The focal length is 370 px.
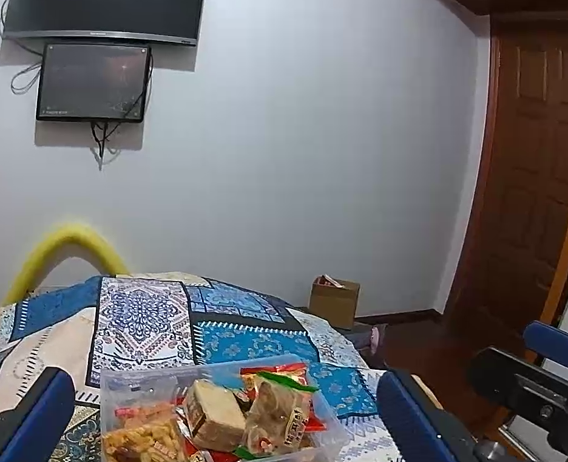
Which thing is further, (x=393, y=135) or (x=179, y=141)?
(x=393, y=135)

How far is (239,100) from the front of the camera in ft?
4.714

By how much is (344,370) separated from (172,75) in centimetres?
120.4

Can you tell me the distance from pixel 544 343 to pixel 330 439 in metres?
0.278

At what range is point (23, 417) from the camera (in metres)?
0.070

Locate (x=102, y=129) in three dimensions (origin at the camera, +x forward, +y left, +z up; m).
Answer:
(1.234, 0.658, 0.392)

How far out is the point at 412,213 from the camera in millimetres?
2015

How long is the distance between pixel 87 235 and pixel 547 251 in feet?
7.075

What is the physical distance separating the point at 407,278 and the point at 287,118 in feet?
3.957

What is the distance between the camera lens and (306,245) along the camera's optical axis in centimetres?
175.7

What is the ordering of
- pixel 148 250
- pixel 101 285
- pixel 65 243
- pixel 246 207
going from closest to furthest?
pixel 101 285, pixel 65 243, pixel 148 250, pixel 246 207

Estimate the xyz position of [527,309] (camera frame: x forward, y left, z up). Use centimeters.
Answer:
(167.5, -133.7, -37.9)

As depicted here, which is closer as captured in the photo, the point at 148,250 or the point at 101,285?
the point at 101,285

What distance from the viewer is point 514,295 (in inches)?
69.61

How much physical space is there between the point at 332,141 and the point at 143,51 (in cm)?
90.0

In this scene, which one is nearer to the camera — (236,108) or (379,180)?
(236,108)

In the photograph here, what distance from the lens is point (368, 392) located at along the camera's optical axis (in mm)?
550

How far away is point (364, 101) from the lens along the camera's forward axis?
5.542 ft

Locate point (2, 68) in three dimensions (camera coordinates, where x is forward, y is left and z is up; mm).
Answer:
(989, 996, 638)

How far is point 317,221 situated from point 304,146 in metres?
0.356

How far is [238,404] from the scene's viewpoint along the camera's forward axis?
1.290 ft

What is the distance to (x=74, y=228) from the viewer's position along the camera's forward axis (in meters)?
1.269

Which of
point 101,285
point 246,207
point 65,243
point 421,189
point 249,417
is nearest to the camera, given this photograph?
point 249,417
